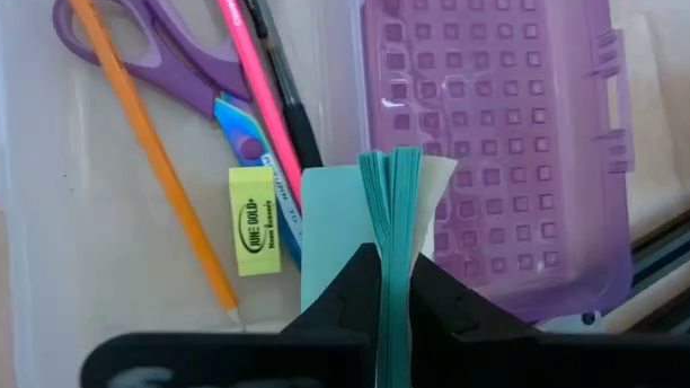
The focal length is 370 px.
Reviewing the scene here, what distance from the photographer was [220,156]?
0.176 meters

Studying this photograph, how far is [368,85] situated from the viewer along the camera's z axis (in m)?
0.199

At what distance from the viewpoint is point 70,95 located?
16.0cm

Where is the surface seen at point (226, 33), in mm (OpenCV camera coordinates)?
(-59, -80, 181)

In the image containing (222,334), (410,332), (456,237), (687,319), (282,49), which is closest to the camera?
(222,334)

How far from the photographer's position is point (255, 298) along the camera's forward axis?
0.181 metres

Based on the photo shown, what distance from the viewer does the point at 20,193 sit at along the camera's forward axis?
15.4 cm

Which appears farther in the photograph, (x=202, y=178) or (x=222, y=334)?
(x=202, y=178)

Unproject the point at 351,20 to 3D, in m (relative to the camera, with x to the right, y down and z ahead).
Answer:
(0.003, -0.095, 0.200)

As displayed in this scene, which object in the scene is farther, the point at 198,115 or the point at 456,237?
the point at 456,237

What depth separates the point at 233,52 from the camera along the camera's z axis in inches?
6.66

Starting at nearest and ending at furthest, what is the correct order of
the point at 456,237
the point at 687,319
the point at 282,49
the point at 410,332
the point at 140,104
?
the point at 410,332, the point at 140,104, the point at 282,49, the point at 456,237, the point at 687,319

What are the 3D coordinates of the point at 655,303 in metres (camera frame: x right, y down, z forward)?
(0.235, 0.083, 0.271)

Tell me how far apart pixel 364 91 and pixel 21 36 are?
0.507 feet

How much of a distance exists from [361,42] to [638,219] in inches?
9.95

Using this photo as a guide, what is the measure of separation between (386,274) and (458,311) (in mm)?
24

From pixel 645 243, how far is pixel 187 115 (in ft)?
1.064

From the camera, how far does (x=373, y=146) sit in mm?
197

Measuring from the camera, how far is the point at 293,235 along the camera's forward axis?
17.6 centimetres

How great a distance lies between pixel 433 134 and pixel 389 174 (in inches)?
4.95

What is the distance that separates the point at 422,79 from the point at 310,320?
0.579 feet

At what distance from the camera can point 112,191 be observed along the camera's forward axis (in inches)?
6.43

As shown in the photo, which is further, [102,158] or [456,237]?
[456,237]
